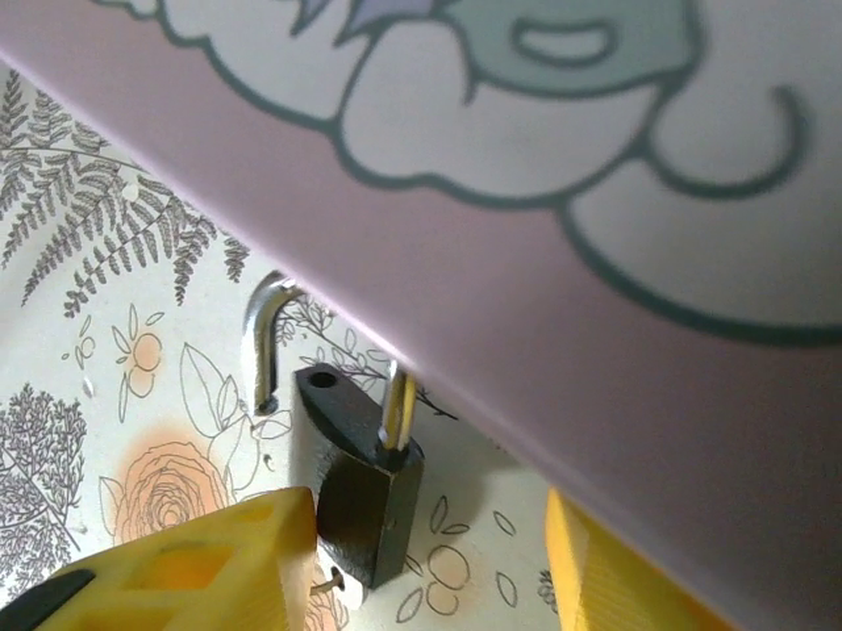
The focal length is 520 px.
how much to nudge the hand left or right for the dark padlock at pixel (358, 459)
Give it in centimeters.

1.2 to the left

